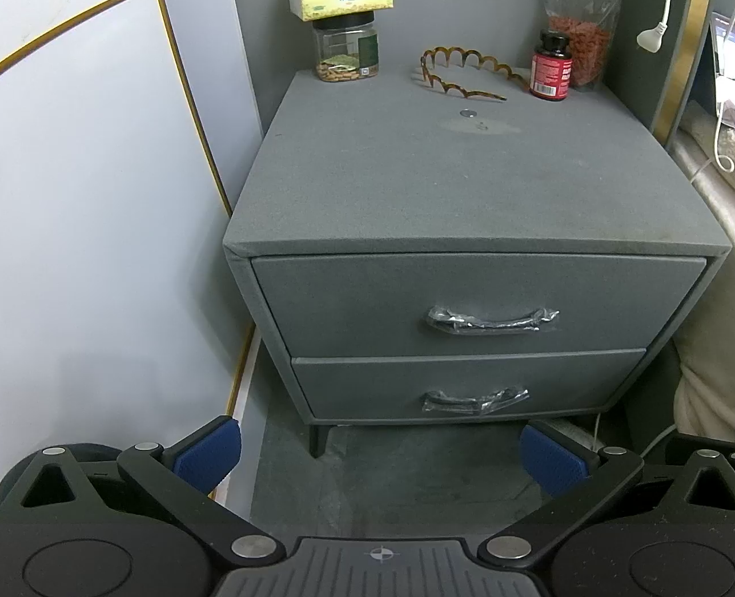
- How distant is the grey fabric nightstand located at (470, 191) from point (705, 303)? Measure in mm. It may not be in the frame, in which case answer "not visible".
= 324
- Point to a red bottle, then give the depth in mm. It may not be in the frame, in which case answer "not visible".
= (551, 67), 518 mm
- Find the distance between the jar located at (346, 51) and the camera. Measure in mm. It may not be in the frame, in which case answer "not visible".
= 623
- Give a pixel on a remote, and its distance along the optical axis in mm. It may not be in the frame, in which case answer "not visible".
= not visible
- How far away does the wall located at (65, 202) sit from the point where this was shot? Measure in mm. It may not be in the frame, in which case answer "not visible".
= 325
